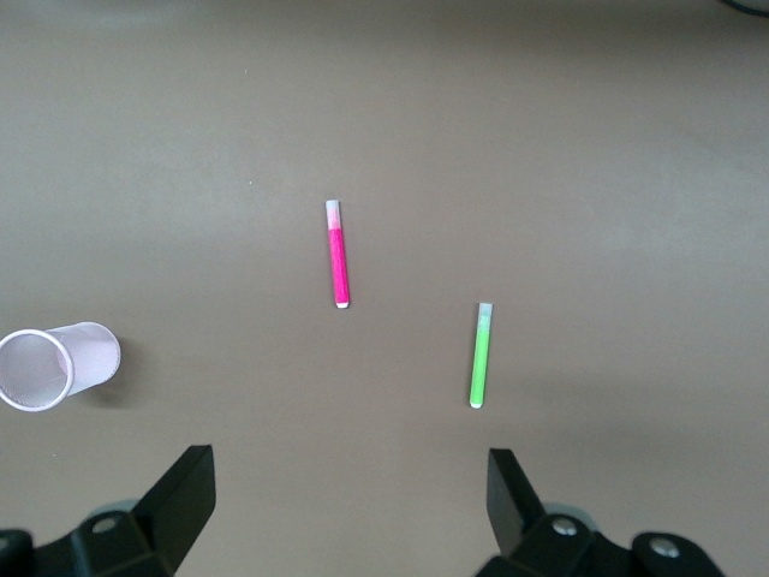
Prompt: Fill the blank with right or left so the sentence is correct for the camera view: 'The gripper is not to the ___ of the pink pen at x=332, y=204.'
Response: left

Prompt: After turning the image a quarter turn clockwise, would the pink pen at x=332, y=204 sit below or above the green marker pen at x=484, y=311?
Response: above

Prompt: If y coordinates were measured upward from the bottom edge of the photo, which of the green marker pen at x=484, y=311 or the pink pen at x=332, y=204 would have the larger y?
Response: the pink pen

